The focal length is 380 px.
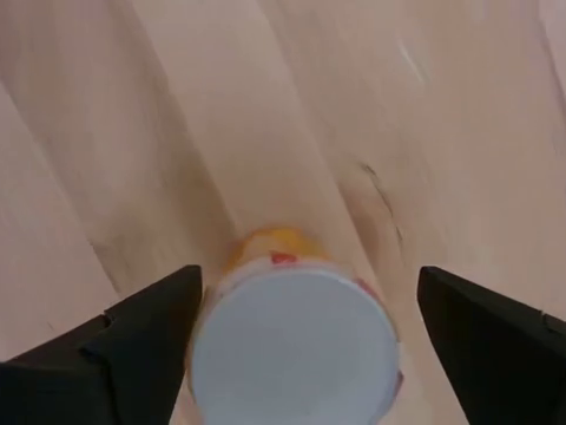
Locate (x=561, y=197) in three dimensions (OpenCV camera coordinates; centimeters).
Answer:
(11.4, -0.6, 15.6)

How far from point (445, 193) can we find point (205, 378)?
0.114 metres

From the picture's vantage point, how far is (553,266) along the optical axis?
0.160 meters

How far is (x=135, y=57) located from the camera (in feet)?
0.446

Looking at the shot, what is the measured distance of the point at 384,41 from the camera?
0.465ft

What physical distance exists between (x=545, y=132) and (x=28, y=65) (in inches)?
7.71

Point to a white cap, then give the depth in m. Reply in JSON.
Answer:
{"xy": [294, 353], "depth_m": 0.088}

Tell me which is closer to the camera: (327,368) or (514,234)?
(327,368)

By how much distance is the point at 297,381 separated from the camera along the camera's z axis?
0.088 meters

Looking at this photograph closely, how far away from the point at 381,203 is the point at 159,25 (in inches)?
4.12

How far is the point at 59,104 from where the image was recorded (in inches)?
5.35

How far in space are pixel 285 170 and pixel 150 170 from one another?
0.166 feet

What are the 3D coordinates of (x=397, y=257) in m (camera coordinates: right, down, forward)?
(0.046, 0.018, 0.154)

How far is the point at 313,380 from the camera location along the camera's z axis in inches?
3.47

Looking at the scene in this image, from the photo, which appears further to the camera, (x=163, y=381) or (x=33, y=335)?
(x=33, y=335)

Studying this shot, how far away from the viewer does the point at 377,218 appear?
151mm

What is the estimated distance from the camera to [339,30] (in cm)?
14.0

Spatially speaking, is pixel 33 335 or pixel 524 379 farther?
pixel 33 335
